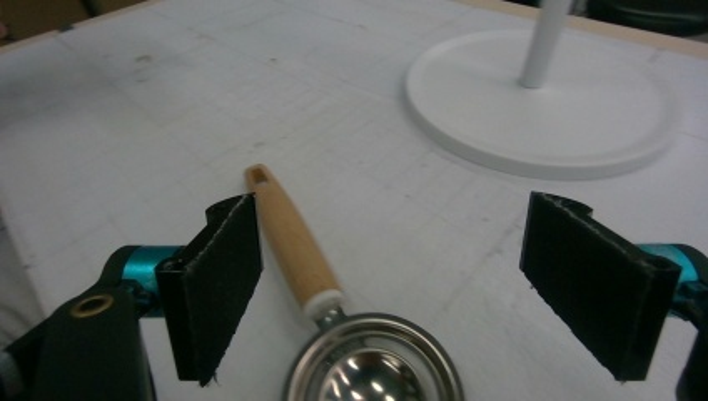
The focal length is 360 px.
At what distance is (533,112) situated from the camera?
269 mm

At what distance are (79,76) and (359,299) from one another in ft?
1.34

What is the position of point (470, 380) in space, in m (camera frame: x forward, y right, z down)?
(0.156, 0.050, 0.078)

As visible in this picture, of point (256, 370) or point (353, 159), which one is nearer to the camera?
point (256, 370)

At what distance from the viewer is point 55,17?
4.963 feet

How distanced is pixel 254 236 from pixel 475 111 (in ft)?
0.74

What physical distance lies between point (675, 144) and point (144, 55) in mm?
510

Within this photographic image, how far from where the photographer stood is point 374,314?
16.4 centimetres

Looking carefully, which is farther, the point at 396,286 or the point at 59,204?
the point at 59,204

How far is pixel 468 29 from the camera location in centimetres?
40.4

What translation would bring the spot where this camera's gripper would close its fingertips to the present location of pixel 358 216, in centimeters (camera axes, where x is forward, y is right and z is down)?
(11.3, -0.6, 0.4)

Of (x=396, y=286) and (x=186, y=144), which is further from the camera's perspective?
(x=186, y=144)

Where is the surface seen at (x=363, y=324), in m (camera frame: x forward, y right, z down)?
(0.161, 0.004, 0.055)

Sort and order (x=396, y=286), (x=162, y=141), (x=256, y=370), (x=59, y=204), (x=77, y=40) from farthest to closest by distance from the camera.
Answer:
(x=77, y=40)
(x=162, y=141)
(x=59, y=204)
(x=396, y=286)
(x=256, y=370)

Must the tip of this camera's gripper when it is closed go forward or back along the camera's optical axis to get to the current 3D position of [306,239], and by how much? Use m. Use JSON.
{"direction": "forward", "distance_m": 0.084}

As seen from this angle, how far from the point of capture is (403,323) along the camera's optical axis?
16.1cm

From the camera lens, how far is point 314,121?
300 millimetres

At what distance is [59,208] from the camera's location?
9.79 inches

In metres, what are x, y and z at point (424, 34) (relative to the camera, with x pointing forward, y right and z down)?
(0.401, 0.079, -0.184)

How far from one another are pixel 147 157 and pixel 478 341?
0.27 meters

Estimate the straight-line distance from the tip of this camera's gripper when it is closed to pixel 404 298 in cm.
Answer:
8.6

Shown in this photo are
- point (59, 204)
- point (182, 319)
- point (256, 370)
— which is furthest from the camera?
point (59, 204)

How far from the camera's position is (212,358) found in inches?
2.89

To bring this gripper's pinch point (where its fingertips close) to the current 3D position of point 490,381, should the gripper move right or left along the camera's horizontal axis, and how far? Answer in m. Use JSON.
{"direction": "right", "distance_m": 0.050}

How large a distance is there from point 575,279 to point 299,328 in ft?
0.43

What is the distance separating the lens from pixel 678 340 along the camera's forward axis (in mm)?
162

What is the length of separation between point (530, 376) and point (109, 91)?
0.42 metres
